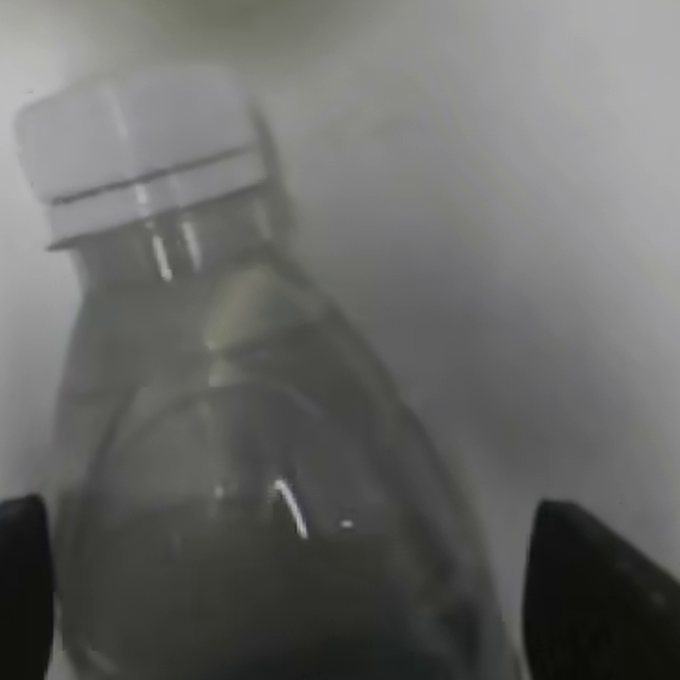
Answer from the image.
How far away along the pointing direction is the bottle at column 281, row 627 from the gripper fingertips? 0.3 inches more.
